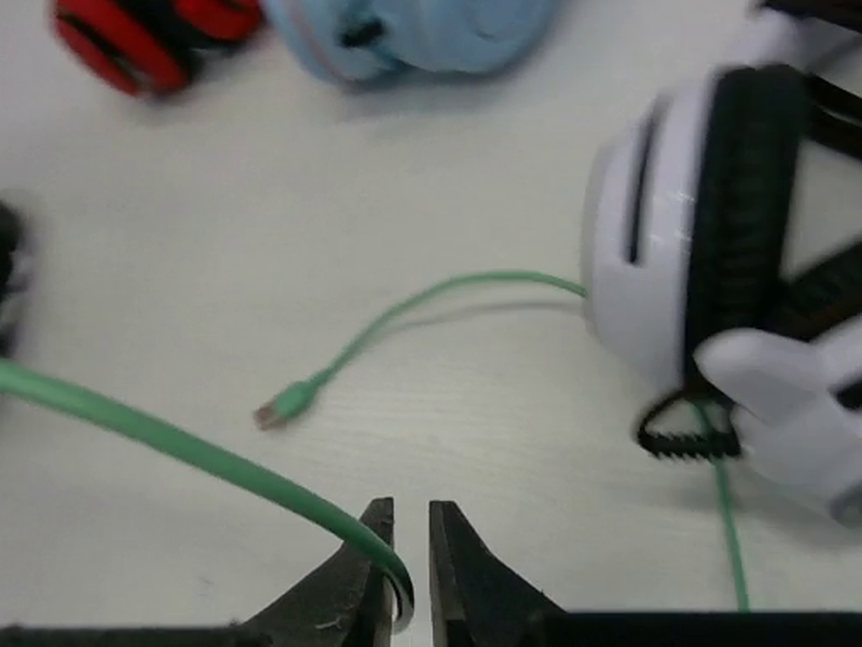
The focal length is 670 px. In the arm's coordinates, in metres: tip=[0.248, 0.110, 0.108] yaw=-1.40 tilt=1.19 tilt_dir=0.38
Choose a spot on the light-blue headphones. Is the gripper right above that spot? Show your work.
Light-blue headphones: pixel (350, 39)
Spot straight below the gripper: (563, 553)
Gap right in the image ≈ -0.059 m
Gap up in the image ≈ 0.215 m
Image right, in the arm's axes = (cos(yaw), sin(yaw)) = (cos(-1.40), sin(-1.40)) = (0.170, -0.985)
Image up, in the arm's axes = (-sin(yaw), cos(yaw)) = (0.985, 0.170)
Move = gap right * image right + gap up * image up = -0.059 * (0.170, -0.985) + 0.215 * (0.985, 0.170) = (0.202, 0.095) m
Goal = tip + move = (0.248, 0.110) + (0.202, 0.095) = (0.450, 0.205) m
Length of the move = sqrt(0.202^2 + 0.095^2) = 0.223 m
Lined up (within 0.02 m)? 0.223 >= 0.02, so no
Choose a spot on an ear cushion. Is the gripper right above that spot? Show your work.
Ear cushion: pixel (761, 106)
Spot straight below the gripper: (563, 553)
Gap right in the image ≈ 0.084 m
Gap up in the image ≈ 0.098 m
Image right, in the arm's axes = (cos(yaw), sin(yaw)) = (cos(-1.40), sin(-1.40)) = (0.170, -0.985)
Image up, in the arm's axes = (-sin(yaw), cos(yaw)) = (0.985, 0.170)
Move = gap right * image right + gap up * image up = 0.084 * (0.170, -0.985) + 0.098 * (0.985, 0.170) = (0.111, -0.066) m
Goal = tip + move = (0.248, 0.110) + (0.111, -0.066) = (0.359, 0.044) m
Length of the move = sqrt(0.111^2 + (-0.066)^2) = 0.129 m
Lined up (within 0.02 m)? 0.129 >= 0.02, so no
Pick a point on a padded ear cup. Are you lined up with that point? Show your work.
Padded ear cup: pixel (131, 55)
Spot straight below the gripper: (563, 553)
Gap right in the image ≈ -0.220 m
Gap up in the image ≈ 0.292 m
Image right, in the arm's axes = (cos(yaw), sin(yaw)) = (cos(-1.40), sin(-1.40)) = (0.170, -0.985)
Image up, in the arm's axes = (-sin(yaw), cos(yaw)) = (0.985, 0.170)
Move = gap right * image right + gap up * image up = -0.220 * (0.170, -0.985) + 0.292 * (0.985, 0.170) = (0.250, 0.266) m
Goal = tip + move = (0.248, 0.110) + (0.250, 0.266) = (0.498, 0.376) m
Length of the move = sqrt(0.250^2 + 0.266^2) = 0.365 m
Lined up (within 0.02 m)? 0.365 >= 0.02, so no
